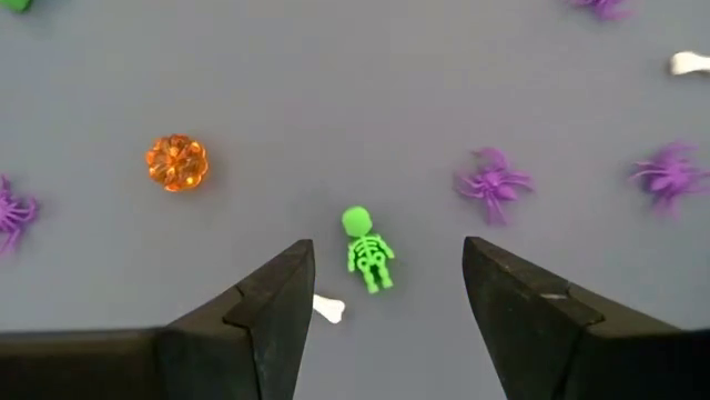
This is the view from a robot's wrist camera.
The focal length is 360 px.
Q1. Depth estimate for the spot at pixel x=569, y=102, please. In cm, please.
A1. Around 15.4 centimeters.

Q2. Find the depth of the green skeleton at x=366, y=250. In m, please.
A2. 0.142 meters, roughly.

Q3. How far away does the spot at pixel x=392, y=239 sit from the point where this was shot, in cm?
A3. It's about 15.2 centimeters away.

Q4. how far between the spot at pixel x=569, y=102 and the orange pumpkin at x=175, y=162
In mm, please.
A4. Approximately 168 millimeters.

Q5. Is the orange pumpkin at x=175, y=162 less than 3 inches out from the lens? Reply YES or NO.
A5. NO

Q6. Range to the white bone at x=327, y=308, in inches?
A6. 5.8 inches.

